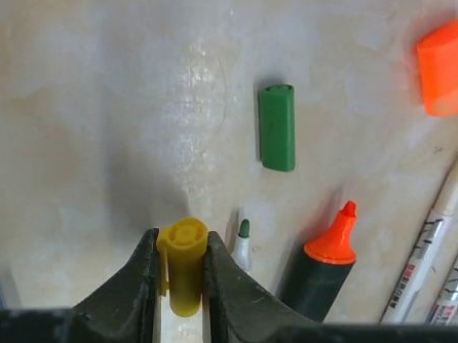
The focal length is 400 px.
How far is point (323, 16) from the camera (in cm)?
13.8
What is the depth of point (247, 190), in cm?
16.0
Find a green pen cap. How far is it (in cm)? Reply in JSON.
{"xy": [276, 98], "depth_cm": 13.8}
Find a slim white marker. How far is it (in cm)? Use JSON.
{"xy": [436, 225], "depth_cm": 20.1}
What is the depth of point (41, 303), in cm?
15.1
